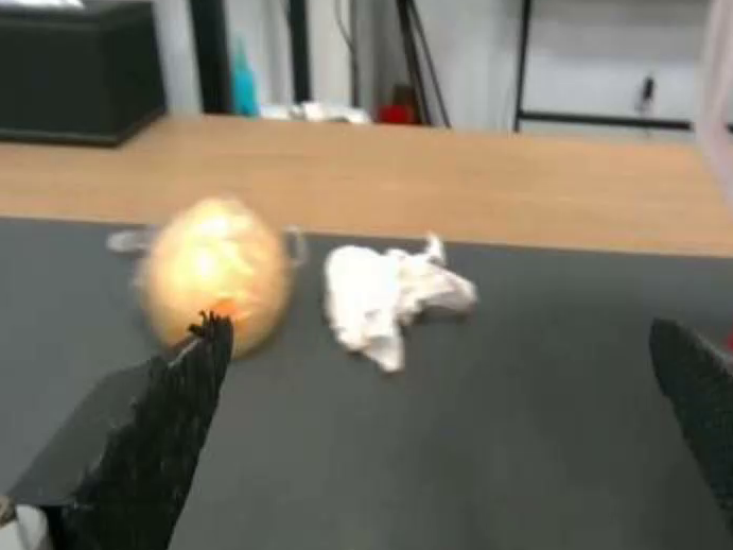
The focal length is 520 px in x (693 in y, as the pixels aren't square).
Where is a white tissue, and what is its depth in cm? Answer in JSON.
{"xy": [374, 293], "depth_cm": 29.0}
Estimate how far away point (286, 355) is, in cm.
28.1
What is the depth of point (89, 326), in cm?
29.3
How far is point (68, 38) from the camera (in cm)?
49.8
